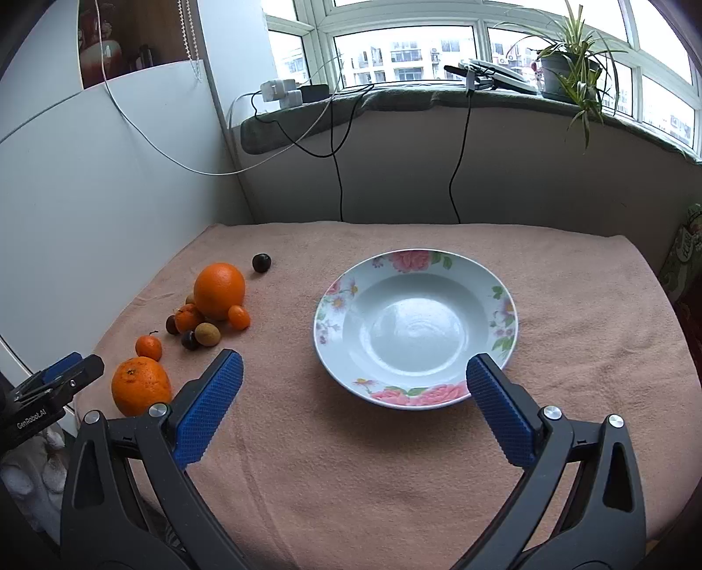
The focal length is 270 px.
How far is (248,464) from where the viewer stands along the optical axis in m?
0.166

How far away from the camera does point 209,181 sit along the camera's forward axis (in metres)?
0.516

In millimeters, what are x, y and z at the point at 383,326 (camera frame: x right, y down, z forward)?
(30, 48, 257)

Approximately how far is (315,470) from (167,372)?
0.211m

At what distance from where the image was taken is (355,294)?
0.274 metres

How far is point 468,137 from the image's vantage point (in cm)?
40.0

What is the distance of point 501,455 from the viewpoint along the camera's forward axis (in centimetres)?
14.1

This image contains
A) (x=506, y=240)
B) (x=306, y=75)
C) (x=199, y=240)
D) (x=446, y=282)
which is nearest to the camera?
(x=446, y=282)

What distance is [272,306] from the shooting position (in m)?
0.311

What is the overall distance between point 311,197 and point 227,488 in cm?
54.4

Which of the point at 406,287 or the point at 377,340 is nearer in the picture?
the point at 377,340

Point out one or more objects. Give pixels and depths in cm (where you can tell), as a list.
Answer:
- power strip (281, 93): 46.4 cm
- lone dark plum (261, 262): 36.2 cm
- potted plant (566, 66)
- empty plate (415, 390): 18.3 cm

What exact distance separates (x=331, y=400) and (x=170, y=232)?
447mm

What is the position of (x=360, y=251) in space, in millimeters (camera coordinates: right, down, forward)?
(10, -34, 363)

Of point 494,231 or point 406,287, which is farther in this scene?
point 494,231

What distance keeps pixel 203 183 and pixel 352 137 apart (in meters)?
0.331

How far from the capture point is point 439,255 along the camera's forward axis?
0.930 feet

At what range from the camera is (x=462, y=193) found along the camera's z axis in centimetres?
46.5
